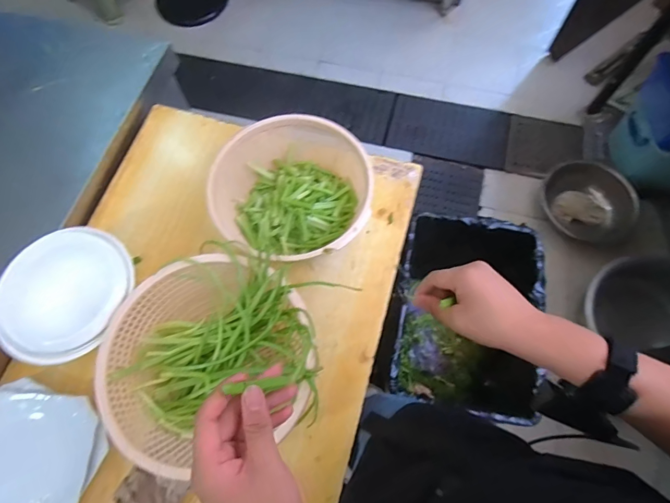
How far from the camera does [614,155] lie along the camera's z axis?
1612mm

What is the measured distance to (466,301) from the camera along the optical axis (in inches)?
16.14

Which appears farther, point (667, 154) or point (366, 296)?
point (667, 154)

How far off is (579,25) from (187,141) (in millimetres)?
1801

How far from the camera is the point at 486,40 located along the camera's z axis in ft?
6.92

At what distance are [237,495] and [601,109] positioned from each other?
6.762 ft

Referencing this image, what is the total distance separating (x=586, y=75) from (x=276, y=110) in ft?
4.78

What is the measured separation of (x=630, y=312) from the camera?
4.504ft

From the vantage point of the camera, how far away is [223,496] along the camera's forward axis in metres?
0.28

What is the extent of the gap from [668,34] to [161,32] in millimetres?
2325

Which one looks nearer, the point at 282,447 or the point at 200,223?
the point at 282,447

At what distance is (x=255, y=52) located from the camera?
198.3 cm

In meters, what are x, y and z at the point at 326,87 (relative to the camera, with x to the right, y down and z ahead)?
(-0.042, -0.775, 1.892)

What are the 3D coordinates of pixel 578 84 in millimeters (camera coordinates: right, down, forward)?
(1147, -785, 1885)

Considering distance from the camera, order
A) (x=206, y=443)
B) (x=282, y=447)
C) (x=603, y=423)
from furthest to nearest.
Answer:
(x=282, y=447) > (x=603, y=423) > (x=206, y=443)

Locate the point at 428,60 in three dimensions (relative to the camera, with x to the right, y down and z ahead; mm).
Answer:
(473, -966, 2029)

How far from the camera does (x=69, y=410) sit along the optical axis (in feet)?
2.03

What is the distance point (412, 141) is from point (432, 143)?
8.9 cm

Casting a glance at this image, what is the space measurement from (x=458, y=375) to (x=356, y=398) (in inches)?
22.08

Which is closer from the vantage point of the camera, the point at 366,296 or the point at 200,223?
the point at 366,296

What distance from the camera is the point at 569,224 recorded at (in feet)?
5.03

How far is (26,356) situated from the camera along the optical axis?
0.61m

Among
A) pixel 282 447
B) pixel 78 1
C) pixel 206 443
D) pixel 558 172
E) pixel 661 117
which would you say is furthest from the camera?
pixel 78 1
